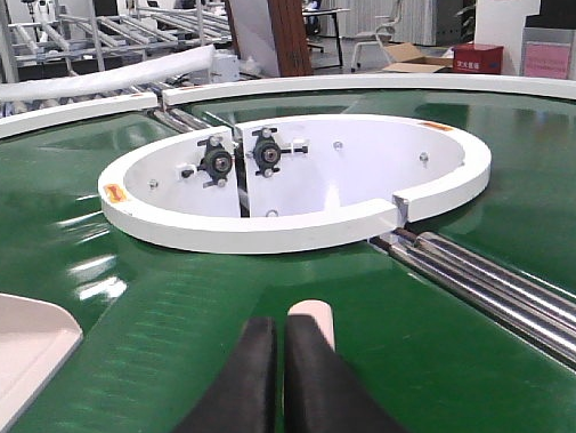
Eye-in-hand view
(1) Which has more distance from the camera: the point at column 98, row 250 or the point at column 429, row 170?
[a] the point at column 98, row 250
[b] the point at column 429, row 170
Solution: b
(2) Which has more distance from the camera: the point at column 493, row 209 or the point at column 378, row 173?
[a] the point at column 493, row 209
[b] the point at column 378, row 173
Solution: b
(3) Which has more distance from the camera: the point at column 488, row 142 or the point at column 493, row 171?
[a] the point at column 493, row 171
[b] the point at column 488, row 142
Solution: b
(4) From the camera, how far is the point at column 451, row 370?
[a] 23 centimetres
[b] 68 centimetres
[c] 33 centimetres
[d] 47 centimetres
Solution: d
